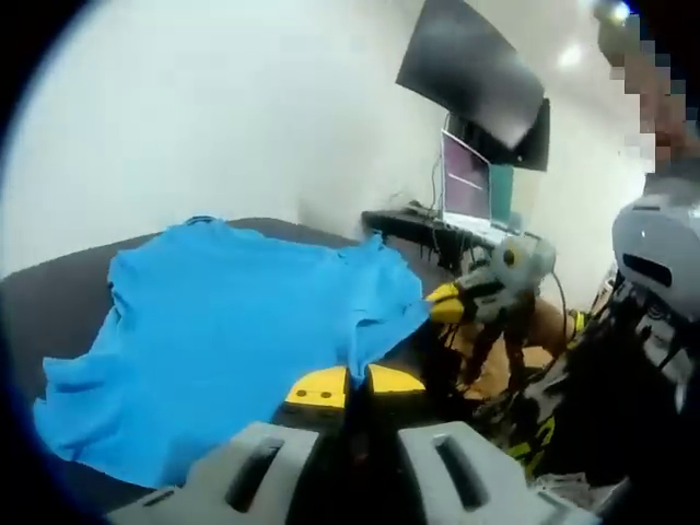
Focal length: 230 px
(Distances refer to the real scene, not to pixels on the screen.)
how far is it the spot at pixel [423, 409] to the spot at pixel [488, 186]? 86.1 cm.
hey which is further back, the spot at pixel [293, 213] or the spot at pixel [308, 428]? The spot at pixel [293, 213].
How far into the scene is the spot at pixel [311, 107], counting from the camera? 78.2 cm.
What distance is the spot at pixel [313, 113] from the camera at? 80.5 cm.
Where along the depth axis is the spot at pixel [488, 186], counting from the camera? 71.4 cm.
